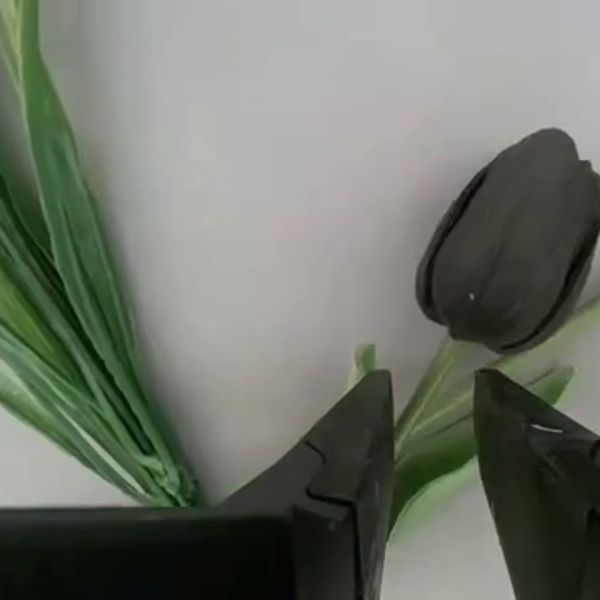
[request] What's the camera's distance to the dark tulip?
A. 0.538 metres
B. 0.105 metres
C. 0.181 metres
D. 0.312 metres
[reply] B
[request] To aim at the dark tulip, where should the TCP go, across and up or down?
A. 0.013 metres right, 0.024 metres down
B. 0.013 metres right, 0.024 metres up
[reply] B
